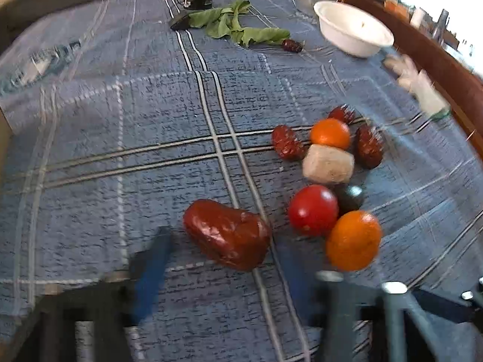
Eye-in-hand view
Judging sizes from this photo as if everything were the same distance away, would you overestimate or underestimate the size of the orange at [353, 240] relative to the wrinkled dark red date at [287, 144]? -> Overestimate.
If the photo is cropped starting at the upper edge, would the orange at [353, 240] be removed before the wrinkled dark red date? -> No.
